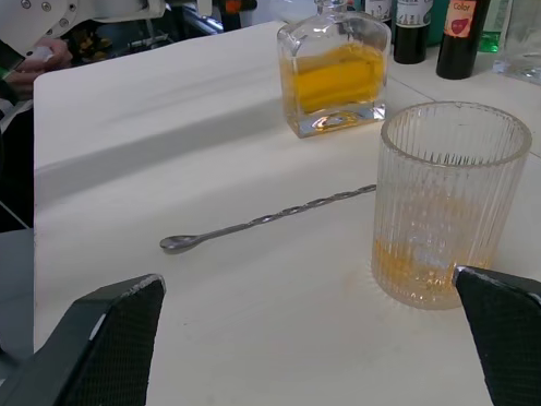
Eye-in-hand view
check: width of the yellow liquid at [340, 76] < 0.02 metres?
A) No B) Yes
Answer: A) No
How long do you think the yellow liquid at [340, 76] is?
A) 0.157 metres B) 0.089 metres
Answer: B) 0.089 metres
